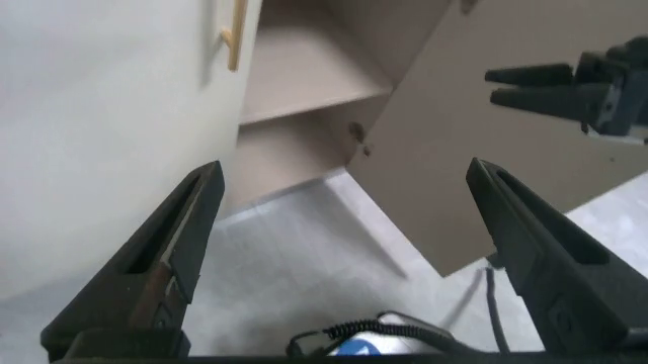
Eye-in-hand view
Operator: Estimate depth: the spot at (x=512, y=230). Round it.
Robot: I'd say 4 inches.
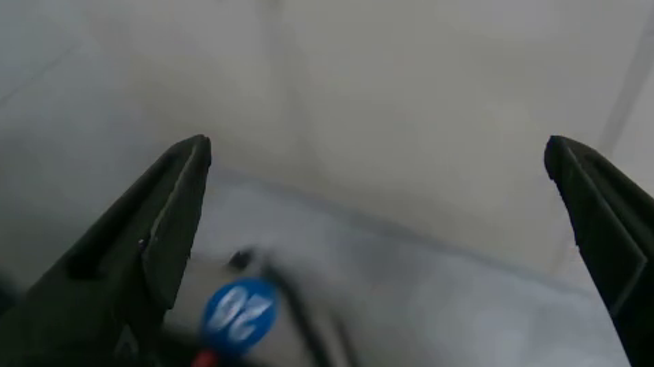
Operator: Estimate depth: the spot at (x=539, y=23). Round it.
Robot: I'd say 12 inches.
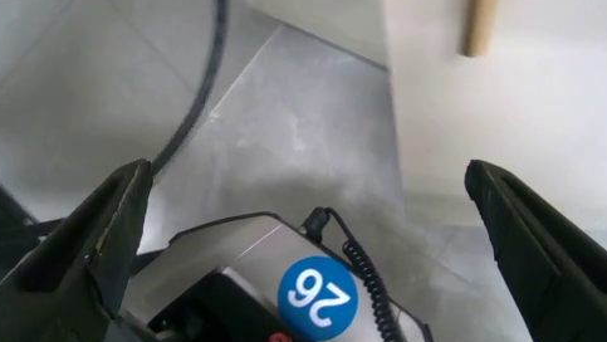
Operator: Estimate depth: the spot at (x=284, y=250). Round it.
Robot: I'd say 25 inches.
